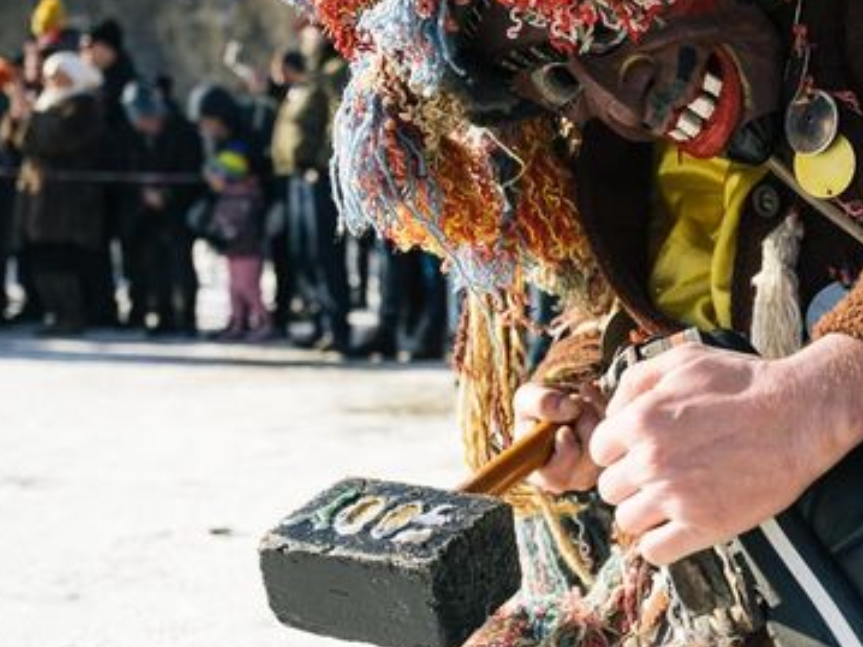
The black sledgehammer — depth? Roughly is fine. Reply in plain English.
The black sledgehammer has a depth from the camera of 1.1 metres.

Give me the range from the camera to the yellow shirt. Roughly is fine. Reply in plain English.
In camera coordinates, the yellow shirt has a depth of 1.3 metres.

